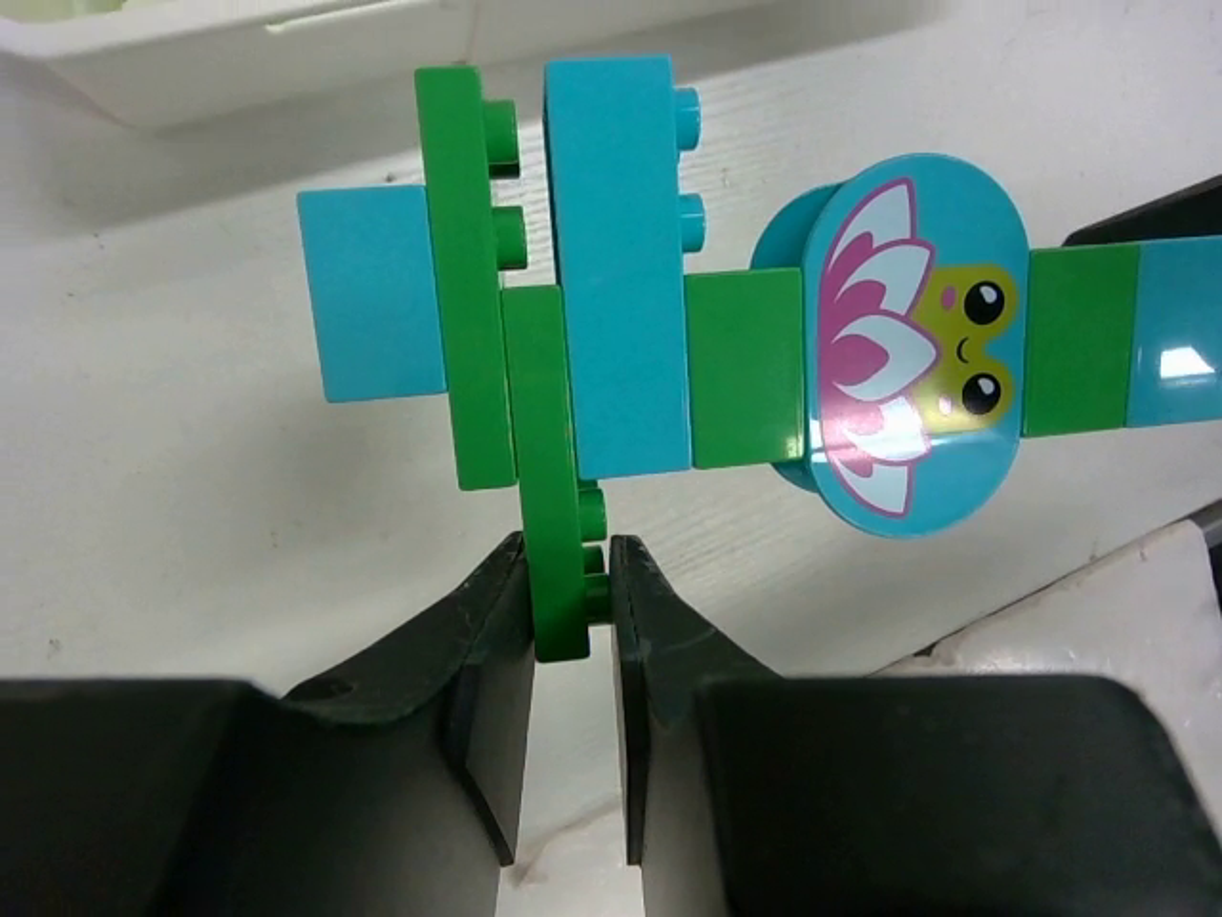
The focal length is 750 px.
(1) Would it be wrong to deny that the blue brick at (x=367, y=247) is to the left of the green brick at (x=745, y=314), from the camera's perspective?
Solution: Yes.
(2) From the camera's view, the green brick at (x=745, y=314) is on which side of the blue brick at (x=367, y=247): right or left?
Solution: Right.
